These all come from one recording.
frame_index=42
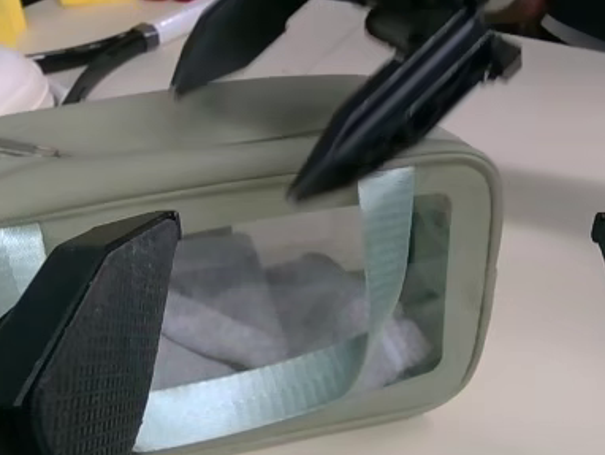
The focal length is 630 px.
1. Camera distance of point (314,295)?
0.312 m
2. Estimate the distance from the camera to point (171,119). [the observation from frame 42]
0.254 m
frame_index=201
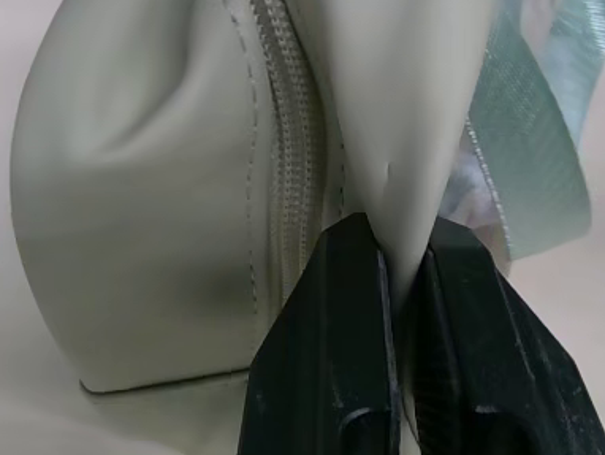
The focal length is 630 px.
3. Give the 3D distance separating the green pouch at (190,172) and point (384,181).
0.037 m
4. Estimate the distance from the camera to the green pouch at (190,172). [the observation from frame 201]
0.102 m
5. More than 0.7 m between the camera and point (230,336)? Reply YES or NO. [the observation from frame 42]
NO
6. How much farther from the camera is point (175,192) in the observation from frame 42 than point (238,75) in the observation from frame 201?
0.123 m
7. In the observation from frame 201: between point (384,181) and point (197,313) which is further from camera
point (197,313)
